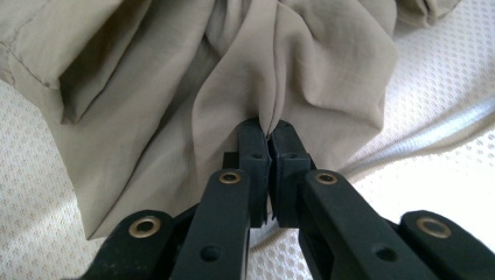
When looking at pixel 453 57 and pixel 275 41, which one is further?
pixel 453 57

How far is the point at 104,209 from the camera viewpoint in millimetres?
88

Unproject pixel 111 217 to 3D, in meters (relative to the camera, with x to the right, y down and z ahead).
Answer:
(-0.049, 0.028, 0.090)

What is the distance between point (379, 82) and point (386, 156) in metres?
0.040

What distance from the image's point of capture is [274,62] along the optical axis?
80 mm

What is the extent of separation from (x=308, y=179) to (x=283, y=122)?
3.2 cm

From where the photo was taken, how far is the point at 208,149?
0.089 metres

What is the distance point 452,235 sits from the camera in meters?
0.051

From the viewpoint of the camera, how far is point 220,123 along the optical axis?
88 millimetres

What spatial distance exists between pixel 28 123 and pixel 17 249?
5.0 cm

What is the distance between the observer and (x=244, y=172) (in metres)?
0.064

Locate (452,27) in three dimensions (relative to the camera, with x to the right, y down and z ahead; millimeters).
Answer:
(112, -62, 137)

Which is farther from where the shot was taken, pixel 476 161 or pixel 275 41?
pixel 476 161

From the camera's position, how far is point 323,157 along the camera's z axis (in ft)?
0.311

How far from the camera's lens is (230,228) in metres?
0.049

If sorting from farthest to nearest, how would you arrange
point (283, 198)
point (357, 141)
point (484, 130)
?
point (484, 130)
point (357, 141)
point (283, 198)

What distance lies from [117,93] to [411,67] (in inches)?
5.33
